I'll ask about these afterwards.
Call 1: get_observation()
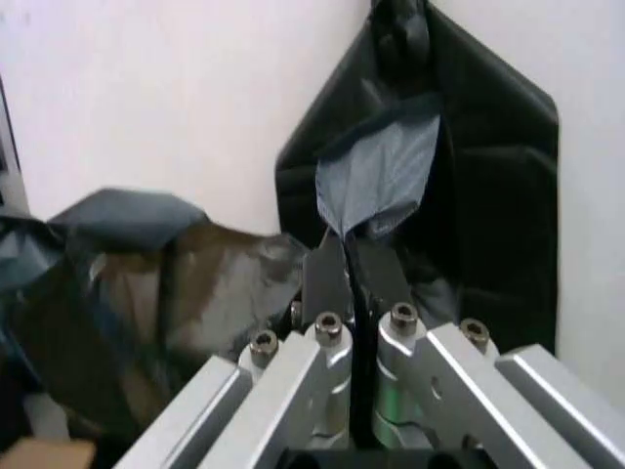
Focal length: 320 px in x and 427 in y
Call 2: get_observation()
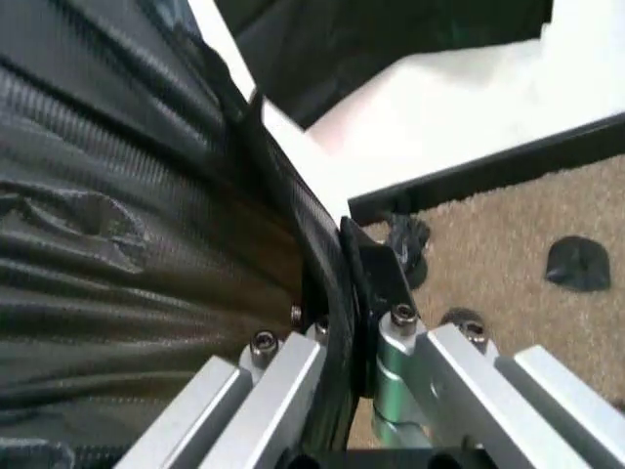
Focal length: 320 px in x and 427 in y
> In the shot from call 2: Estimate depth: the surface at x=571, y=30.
Estimated at 13.6 in.
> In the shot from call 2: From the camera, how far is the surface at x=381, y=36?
13.8 in or so.
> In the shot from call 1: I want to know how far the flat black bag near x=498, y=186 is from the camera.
Looks like 12.3 in.
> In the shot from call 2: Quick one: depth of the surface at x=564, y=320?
Its depth is about 14.5 in.
